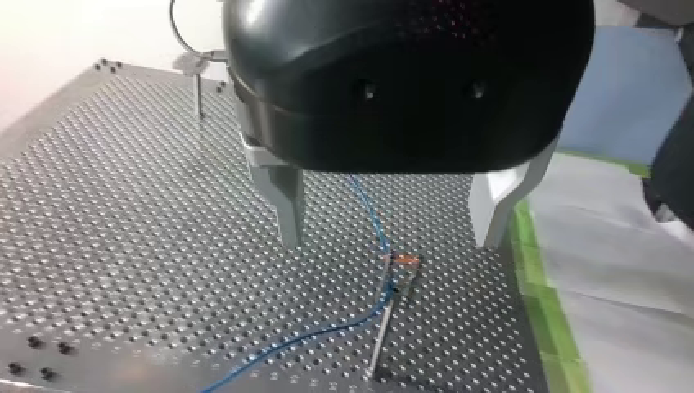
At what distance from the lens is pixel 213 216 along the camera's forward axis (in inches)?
27.13

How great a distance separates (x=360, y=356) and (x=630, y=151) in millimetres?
870

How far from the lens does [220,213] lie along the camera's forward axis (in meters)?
0.696

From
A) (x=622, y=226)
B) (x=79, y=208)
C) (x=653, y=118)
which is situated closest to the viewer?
(x=79, y=208)

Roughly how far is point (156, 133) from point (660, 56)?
1233mm

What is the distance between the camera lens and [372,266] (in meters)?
0.658

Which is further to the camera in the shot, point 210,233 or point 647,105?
point 647,105

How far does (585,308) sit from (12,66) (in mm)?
1406

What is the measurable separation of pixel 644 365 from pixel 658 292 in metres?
0.170

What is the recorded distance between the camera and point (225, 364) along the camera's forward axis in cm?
50.5

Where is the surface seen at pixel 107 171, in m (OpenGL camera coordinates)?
(-0.359, 0.060, -0.731)

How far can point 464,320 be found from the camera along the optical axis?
60.6 cm

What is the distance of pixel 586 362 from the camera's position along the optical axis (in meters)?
0.584

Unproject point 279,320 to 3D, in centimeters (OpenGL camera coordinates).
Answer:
(-8.3, -12.2, -56.1)

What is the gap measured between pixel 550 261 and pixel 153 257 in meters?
0.547

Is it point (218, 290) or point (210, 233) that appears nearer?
point (218, 290)

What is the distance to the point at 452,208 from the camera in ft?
2.614

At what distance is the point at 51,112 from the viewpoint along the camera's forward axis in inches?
32.83

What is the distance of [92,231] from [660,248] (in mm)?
864

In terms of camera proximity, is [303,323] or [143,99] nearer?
[303,323]

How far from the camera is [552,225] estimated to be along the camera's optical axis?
2.668 feet

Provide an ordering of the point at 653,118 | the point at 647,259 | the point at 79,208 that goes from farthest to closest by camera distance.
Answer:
the point at 653,118
the point at 647,259
the point at 79,208

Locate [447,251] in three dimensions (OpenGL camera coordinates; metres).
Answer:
(0.135, -0.056, -0.708)
